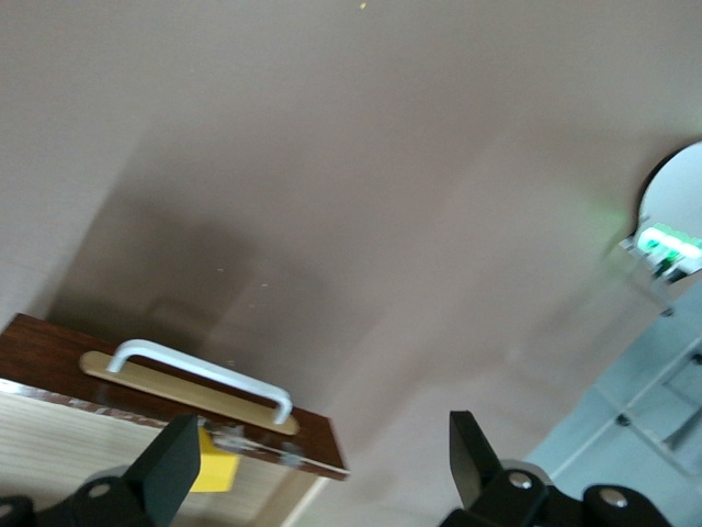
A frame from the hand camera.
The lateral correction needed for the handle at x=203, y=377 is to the left.
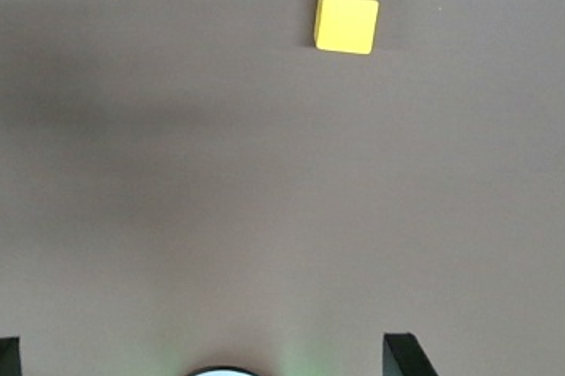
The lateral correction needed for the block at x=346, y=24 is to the right.
